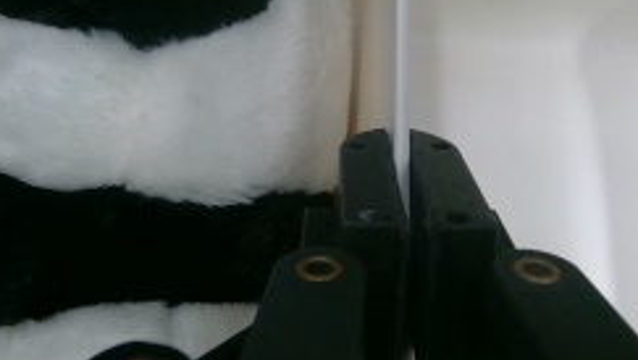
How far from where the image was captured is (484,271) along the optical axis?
2.96 inches

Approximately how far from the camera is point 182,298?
0.395 ft

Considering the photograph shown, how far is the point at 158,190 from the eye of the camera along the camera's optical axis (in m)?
0.116

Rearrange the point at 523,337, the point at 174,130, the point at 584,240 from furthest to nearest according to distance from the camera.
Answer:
the point at 584,240, the point at 174,130, the point at 523,337

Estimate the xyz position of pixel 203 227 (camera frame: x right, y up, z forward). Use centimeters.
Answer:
(-2.3, -0.9, 11.7)

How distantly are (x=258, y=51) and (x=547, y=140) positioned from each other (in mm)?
157

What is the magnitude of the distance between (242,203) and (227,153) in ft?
0.036

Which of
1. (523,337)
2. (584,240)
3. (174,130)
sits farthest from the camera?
(584,240)

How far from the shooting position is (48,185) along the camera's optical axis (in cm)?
11.2

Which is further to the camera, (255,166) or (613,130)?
(613,130)

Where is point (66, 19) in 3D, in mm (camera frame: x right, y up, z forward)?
(-49, 31, 111)

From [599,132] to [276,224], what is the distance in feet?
0.564

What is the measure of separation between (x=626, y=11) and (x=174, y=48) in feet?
0.670

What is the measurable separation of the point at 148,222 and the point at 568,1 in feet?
0.652

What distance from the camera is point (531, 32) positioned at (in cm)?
23.9

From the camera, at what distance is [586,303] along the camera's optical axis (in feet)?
0.210

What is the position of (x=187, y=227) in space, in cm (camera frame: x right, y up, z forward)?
(-2.6, -0.9, 11.7)

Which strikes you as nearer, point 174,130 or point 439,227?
point 439,227

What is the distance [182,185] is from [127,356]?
0.194 feet

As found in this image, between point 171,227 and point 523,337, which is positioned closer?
point 523,337

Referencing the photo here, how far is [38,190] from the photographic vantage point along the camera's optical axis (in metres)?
0.112

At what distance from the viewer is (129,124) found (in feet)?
0.366

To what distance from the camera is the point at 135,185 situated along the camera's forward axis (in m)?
0.115
